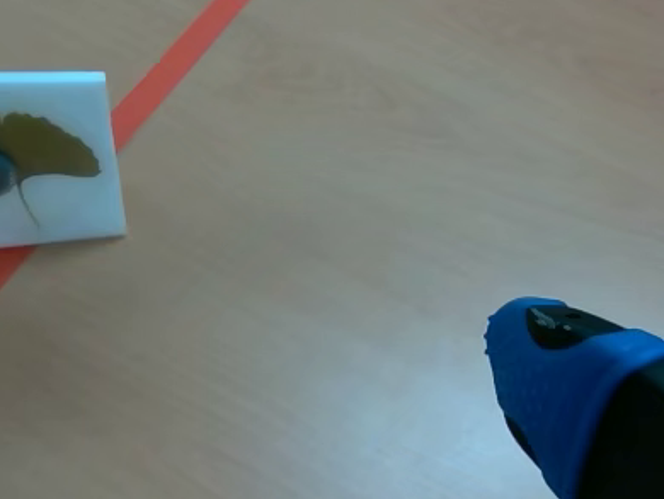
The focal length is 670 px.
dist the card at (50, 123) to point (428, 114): 21.9 cm
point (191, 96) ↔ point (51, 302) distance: 14.9 cm
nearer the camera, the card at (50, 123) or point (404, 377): the card at (50, 123)
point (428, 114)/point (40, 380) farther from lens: point (428, 114)
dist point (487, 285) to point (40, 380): 22.0 cm
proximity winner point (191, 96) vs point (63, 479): point (63, 479)
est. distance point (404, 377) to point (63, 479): 15.7 cm
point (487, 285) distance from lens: 34.2 cm
